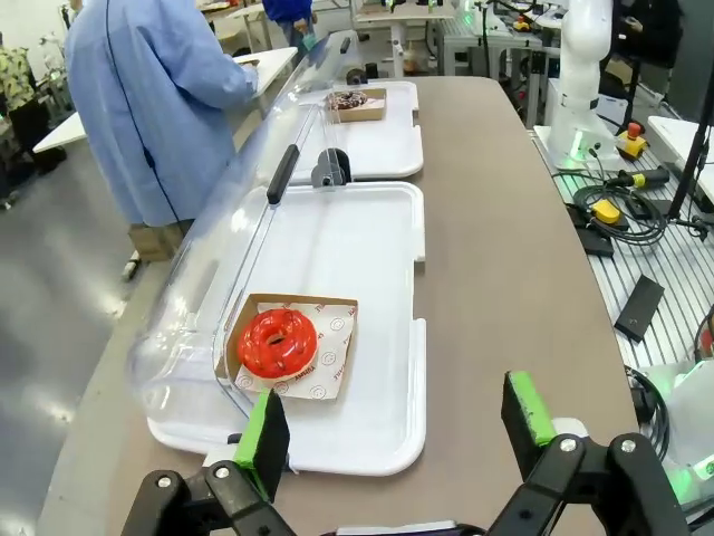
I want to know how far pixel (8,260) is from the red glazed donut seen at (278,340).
3.12 metres
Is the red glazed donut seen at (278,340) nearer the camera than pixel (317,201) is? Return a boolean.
true
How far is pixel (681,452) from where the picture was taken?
0.39 metres
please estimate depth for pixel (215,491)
0.08 metres
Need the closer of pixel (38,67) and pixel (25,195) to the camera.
pixel (25,195)
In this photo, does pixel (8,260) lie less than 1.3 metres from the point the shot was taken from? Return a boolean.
false
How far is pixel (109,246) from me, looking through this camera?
2.17 metres
